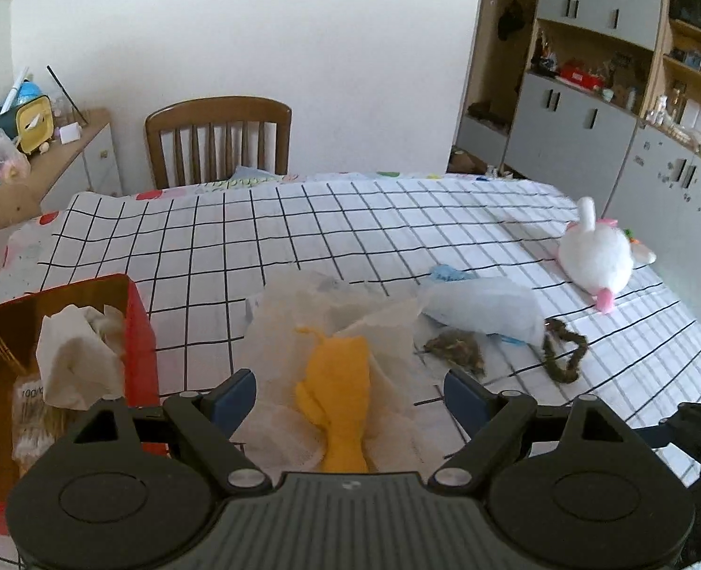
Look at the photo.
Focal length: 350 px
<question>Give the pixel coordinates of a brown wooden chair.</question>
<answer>[217, 138]</answer>
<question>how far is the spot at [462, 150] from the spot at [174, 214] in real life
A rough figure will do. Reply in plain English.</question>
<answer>Around 2959mm, point to point.</answer>
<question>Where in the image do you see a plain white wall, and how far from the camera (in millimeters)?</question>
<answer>[259, 37], 856mm</answer>
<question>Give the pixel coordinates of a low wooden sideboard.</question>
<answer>[78, 150]</answer>
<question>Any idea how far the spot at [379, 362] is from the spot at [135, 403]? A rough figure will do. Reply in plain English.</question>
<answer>157mm or so.</answer>
